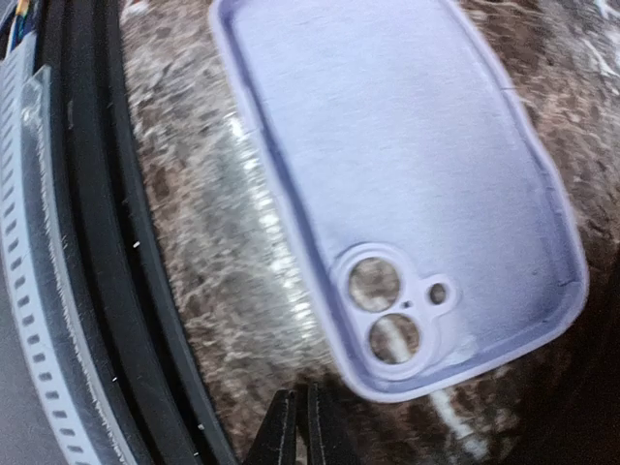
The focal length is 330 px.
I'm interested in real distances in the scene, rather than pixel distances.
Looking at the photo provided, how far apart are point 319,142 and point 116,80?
0.333 feet

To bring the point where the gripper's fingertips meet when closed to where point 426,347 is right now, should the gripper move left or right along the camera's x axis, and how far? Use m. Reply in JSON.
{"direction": "right", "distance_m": 0.037}

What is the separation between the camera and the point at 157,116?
0.117 meters

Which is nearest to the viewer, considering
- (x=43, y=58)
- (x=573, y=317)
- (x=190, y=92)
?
(x=573, y=317)

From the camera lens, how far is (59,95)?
13.5 cm

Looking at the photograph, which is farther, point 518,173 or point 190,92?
point 190,92

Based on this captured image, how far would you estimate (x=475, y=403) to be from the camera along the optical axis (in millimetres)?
85

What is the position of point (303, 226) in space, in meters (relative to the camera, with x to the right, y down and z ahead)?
(0.001, -0.002, 0.097)

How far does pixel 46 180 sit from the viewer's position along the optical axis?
0.132 metres

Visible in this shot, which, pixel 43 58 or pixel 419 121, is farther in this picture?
pixel 43 58

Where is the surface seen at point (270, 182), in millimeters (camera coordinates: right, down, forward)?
(-9, -15, 99)

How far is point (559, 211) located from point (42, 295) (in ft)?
0.717

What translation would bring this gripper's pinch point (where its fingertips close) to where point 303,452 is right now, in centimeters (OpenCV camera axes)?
(0.1, 2.5, 0.5)

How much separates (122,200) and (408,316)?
113 millimetres

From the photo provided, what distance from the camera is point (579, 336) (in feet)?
0.252

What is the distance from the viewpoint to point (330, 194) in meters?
0.097

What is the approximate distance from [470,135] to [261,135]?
65mm

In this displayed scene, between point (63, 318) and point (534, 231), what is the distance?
0.191 m

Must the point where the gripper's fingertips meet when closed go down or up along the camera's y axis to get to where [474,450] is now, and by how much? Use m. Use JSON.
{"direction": "down", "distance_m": 0.021}

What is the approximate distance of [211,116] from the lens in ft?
0.361

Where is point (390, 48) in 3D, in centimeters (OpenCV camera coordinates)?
(2.9, -6.0, 9.5)

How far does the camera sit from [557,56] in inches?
3.13

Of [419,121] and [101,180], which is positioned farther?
[101,180]

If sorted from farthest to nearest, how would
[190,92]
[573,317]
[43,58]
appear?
1. [43,58]
2. [190,92]
3. [573,317]

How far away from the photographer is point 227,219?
0.352 ft

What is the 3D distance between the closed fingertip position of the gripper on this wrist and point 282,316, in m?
0.028
